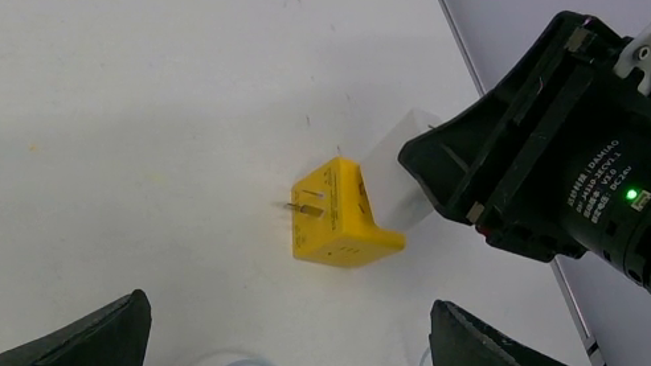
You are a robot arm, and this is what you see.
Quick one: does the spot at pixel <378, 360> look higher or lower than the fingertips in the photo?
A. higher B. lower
B
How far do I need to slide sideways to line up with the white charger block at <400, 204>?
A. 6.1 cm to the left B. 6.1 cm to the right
B
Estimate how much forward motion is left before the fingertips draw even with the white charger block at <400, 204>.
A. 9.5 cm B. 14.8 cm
B
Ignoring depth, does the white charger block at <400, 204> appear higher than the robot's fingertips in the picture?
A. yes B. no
A
